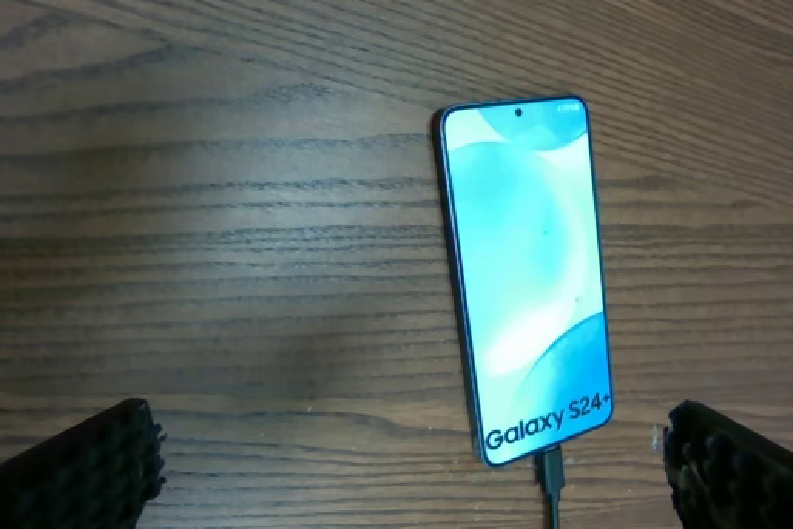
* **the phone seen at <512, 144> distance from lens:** 21.3 cm
